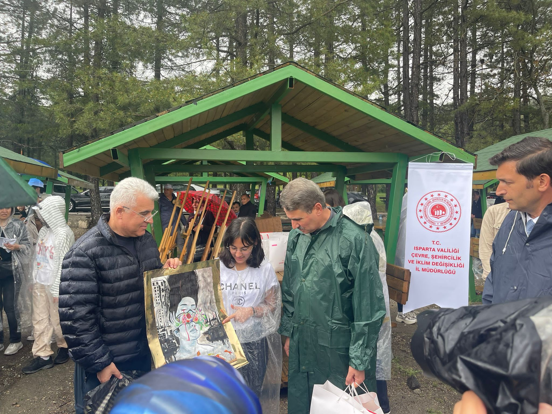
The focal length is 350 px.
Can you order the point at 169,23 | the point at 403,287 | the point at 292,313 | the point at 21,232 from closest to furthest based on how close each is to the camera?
the point at 292,313, the point at 403,287, the point at 21,232, the point at 169,23

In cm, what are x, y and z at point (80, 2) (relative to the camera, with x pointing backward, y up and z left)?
(-1321, 772, 738)

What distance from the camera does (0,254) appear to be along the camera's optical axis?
4.45 metres

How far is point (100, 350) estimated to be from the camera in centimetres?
182

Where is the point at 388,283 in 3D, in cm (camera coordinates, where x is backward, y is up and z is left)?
(-406, -89, -131)

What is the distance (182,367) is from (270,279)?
6.39 ft

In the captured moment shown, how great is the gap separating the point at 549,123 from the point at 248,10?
44.3 ft

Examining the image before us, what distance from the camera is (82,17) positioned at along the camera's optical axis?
1287cm

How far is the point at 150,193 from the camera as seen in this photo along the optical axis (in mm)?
1995

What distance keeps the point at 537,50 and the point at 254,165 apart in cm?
1349

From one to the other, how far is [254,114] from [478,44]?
15794 millimetres

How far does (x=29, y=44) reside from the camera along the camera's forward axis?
42.5ft

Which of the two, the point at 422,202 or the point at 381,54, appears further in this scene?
the point at 381,54

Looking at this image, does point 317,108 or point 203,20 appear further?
point 203,20

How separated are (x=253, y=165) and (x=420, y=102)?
16.2m

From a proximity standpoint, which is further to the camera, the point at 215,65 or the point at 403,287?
the point at 215,65

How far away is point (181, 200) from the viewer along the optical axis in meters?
5.01

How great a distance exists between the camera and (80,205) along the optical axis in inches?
763

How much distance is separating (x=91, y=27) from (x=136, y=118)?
525cm

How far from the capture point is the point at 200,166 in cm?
547

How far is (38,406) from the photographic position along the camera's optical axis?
344 centimetres

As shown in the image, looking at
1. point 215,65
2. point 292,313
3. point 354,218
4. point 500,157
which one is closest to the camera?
point 500,157

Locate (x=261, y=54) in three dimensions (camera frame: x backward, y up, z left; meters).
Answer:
(-9.89, 4.32, 0.42)
